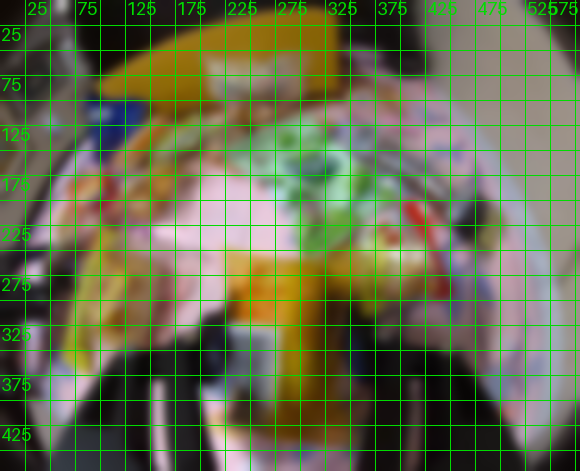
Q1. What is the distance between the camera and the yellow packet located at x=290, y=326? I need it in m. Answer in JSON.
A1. {"estimate_m": 0.079}

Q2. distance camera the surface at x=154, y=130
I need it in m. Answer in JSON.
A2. {"estimate_m": 0.203}

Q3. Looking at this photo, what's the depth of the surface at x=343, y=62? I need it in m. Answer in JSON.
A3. {"estimate_m": 0.323}

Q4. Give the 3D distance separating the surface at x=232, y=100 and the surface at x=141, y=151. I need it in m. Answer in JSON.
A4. {"estimate_m": 0.118}

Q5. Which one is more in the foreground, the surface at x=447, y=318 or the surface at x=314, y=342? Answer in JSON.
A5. {"estimate": "surface at x=314, y=342"}

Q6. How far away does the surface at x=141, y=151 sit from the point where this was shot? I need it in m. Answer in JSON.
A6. {"estimate_m": 0.198}

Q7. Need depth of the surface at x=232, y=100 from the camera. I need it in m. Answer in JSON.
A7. {"estimate_m": 0.186}

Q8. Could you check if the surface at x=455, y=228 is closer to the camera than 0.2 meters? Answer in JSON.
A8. {"estimate": true}

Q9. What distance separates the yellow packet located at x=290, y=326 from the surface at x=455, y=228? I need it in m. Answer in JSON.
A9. {"estimate_m": 0.130}

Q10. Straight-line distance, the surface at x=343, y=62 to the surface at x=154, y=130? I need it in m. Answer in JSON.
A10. {"estimate_m": 0.358}

